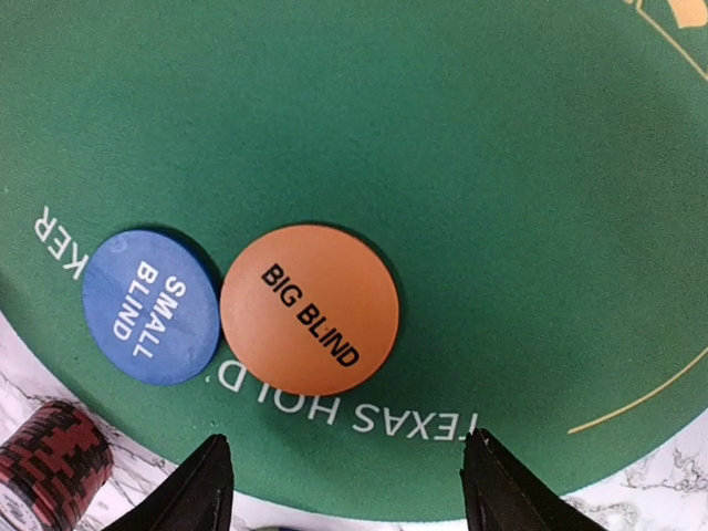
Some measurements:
Q1. Estimate the real-world distance between the blue button at pixel (151, 306) and the orange button at pixel (311, 311).
(a) 1.0 inches (b) 1.9 inches
A1. b

Q2. i need the depth for the orange button at pixel (311, 311)
(a) 6.8 inches (b) 4.0 inches (c) 11.8 inches
A2. b

Q3. Depth to the blue button at pixel (151, 306), please.
(a) 4.0 inches (b) 2.2 inches
A3. a

Q4. How far from the camera would you say point (443, 154) is?
(a) 6.8 inches (b) 12.2 inches (c) 3.8 inches (d) 2.1 inches
A4. c

Q5. What is the direct line distance between point (281, 350) and point (660, 329)?
(a) 8.5 inches (b) 2.0 inches (c) 5.2 inches (d) 3.2 inches
A5. c

Q6. What's the z-distance of point (430, 410) from the camera?
(a) 4.3 inches (b) 6.2 inches
A6. a

